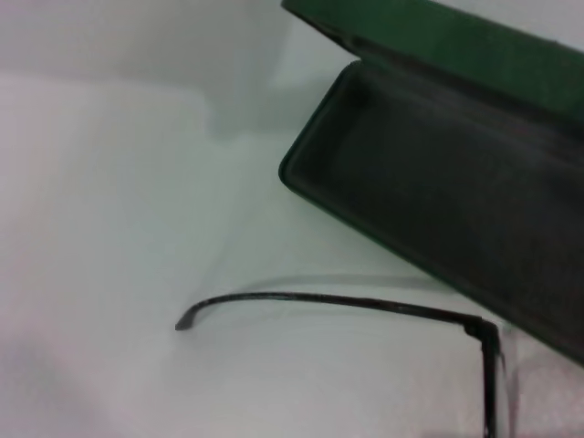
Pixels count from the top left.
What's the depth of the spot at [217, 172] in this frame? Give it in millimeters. 254
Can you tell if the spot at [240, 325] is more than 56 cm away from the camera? no
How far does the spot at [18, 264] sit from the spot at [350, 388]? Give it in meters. 0.181
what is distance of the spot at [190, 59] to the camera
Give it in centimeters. 27.8
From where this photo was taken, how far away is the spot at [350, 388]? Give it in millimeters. 210
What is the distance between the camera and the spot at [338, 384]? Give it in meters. 0.212
